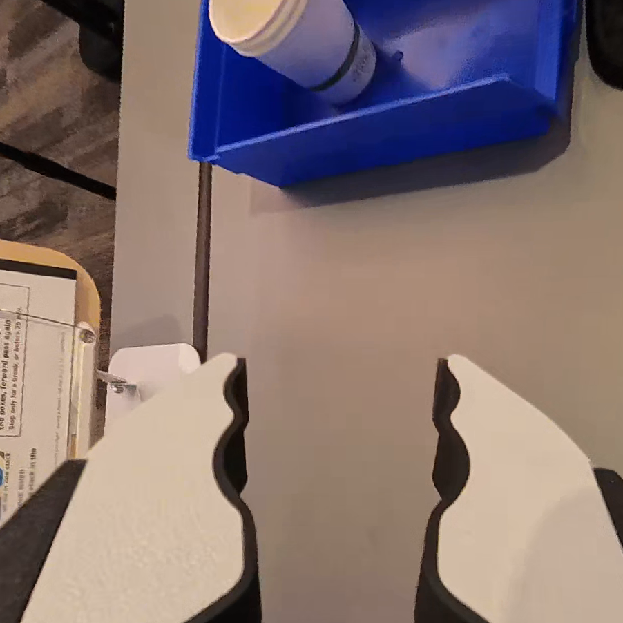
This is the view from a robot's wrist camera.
Okay, the surface at column 255, row 305 versus the surface at column 291, row 46: which one's closer to the camera? Answer: surface at column 291, row 46
Okay, the surface at column 289, row 622 versus the surface at column 605, row 204: which one's closer to the camera? Answer: surface at column 605, row 204
Okay, the surface at column 342, row 44 versus the surface at column 199, row 349: which one's closer to the camera? Answer: surface at column 342, row 44
How far is the surface at column 447, row 244 from me, looking through this camera (cm)? Answer: 45.6
